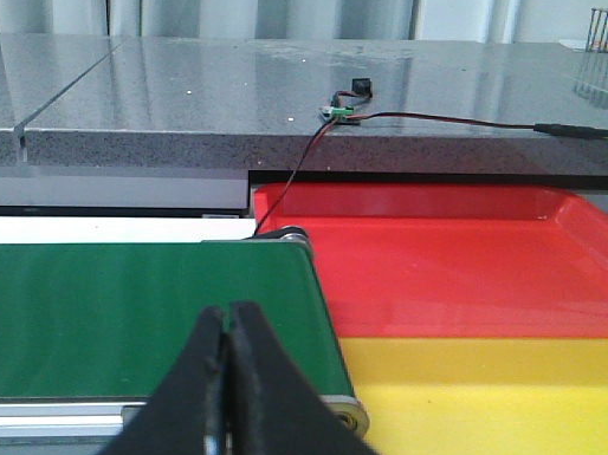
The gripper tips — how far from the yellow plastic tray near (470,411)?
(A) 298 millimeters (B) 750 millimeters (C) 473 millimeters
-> A
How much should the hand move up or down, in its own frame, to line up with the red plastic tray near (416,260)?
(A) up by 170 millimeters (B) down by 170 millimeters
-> B
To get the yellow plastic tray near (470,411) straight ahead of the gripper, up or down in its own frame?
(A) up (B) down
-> B
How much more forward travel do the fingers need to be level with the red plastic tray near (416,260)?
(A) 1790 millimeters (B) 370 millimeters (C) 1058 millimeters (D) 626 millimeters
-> B
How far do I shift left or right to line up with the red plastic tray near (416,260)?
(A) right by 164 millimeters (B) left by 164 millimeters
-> A
